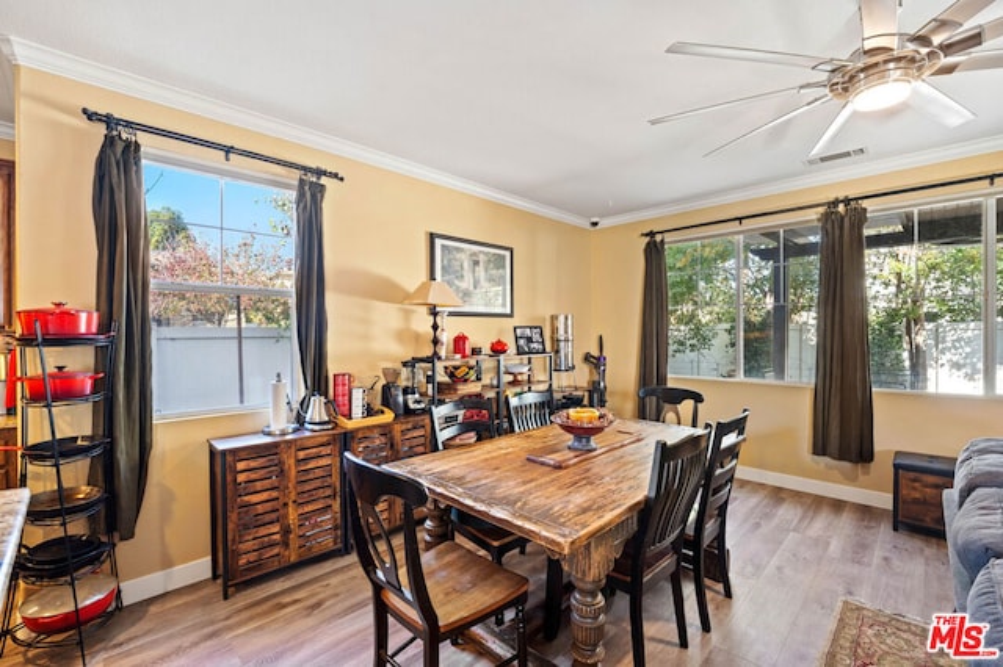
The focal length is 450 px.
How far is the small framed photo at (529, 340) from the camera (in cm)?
469.5
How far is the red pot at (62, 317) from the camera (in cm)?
201.0
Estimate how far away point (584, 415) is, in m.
2.377
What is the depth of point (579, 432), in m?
2.352
